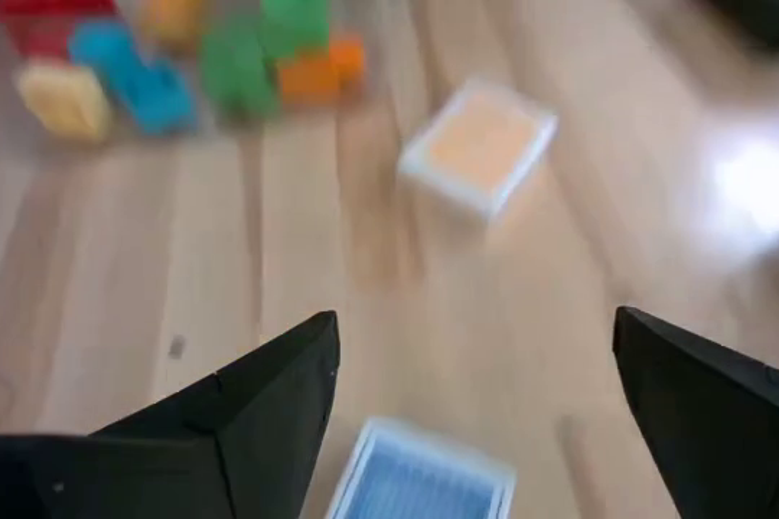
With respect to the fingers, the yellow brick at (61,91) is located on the left.
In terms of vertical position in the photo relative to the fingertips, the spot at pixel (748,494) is further down.
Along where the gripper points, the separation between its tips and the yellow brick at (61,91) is 0.170m.
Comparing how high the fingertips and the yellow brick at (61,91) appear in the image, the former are lower.
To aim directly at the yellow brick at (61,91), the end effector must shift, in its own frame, up.
